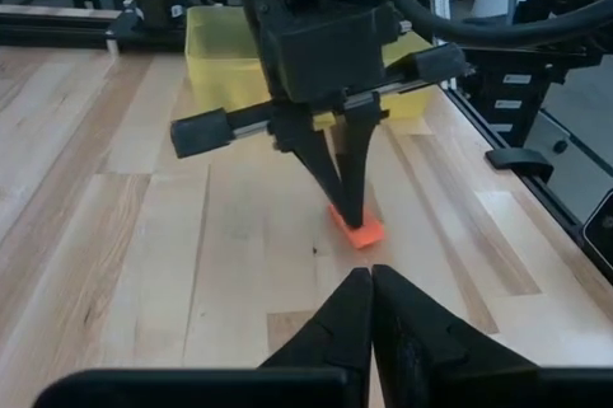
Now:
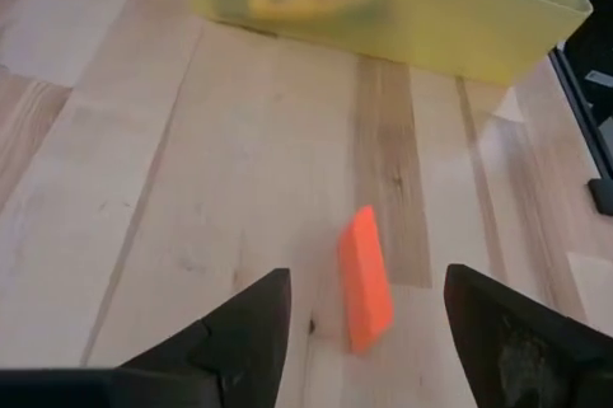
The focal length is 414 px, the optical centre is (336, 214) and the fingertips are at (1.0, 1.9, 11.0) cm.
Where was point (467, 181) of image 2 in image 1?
[399, 170]
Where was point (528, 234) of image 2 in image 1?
[445, 188]
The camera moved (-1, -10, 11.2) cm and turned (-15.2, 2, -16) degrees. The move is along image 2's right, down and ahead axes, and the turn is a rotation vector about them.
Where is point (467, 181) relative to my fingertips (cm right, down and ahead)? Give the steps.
Same point in image 1: (399, 170)
Lens distortion: small
With the camera's turn undone = (399, 170) rotated by (15.2, -2, 16) degrees = (414, 74)
Disparity in y = 74 - 181 = -107 px
Pixels from centre = 74 - 214 = -140 px
Depth = (focal length · move down - pixels from centre · move ahead) / disparity = (414 · (-10) - (-140) · 11.2) / (-107) = (-4140 - (-1568)) / (-107) = -2572 / (-107) = 24.0 cm
Right of the camera = (x - centre x) · depth / focal length = (467 - 336) · 24.0 / 414 = 7.6 cm
Down from the camera = (y - centre y) · depth / focal length = (181 - 214) · 24.0 / 414 = -1.9 cm
From the fingertips = (right, down, depth) - fingertips = (7.6, -1.9, 24.0) - (1.0, 1.9, 11.0) = (6.6, -3.8, 13.0) cm
Would the fingertips close on that exact spot? no
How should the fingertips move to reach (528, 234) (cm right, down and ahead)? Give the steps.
Same point in image 1: (445, 188)
Lens distortion: small
With the camera's turn undone = (445, 188) rotated by (15.2, -2, 16) degrees = (453, 106)
Disparity in y = 106 - 234 = -128 px
Pixels from centre = 106 - 214 = -108 px
Depth = (focal length · move down - pixels from centre · move ahead) / disparity = (414 · (-10) - (-108) · 11.2) / (-128) = (-4140 - (-1209.6)) / (-128) = -2930.4 / (-128) = 22.9 cm
Right of the camera = (x - centre x) · depth / focal length = (528 - 336) · 22.9 / 414 = 10.6 cm
Down from the camera = (y - centre y) · depth / focal length = (234 - 214) · 22.9 / 414 = 1.1 cm
From the fingertips = (right, down, depth) - fingertips = (10.6, 1.1, 22.9) - (1.0, 1.9, 11.0) = (9.6, -0.8, 11.9) cm
Would the fingertips close on that exact spot? no
